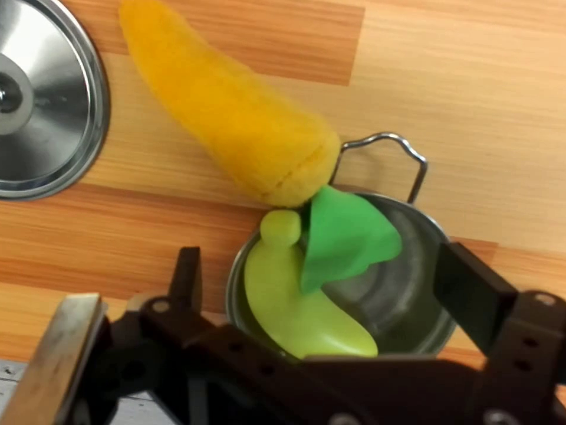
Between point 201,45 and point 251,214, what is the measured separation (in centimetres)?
8.0

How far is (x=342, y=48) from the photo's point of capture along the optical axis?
185 mm

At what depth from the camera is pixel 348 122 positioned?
196 millimetres

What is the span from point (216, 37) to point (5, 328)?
0.195 metres

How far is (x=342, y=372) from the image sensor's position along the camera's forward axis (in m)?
0.092

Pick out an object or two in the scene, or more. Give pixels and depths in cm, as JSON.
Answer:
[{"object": "metal lid", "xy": [52, 136], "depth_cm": 19.1}, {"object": "green leaf", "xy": [347, 235], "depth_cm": 17.8}, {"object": "banana", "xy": [291, 307], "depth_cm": 18.5}, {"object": "larger orange-yellow plush", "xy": [229, 111], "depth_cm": 16.6}, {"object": "silver pot", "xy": [401, 294], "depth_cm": 21.2}]

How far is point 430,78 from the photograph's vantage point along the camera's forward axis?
190mm

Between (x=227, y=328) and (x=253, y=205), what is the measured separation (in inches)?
4.61

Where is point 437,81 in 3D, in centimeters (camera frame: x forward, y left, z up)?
(19.0, -6.5, 5.6)

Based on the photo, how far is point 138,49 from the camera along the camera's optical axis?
17.4 cm

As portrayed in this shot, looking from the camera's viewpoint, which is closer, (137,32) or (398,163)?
(137,32)

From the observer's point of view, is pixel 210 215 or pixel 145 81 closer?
pixel 145 81

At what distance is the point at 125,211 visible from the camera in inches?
8.22

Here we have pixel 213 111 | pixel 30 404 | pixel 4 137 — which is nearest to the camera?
pixel 30 404

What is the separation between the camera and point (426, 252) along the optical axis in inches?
7.94

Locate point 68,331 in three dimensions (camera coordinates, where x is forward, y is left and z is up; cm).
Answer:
(9.8, 5.0, -2.8)

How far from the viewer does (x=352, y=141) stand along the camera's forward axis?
0.651ft

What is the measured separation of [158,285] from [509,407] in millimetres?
182
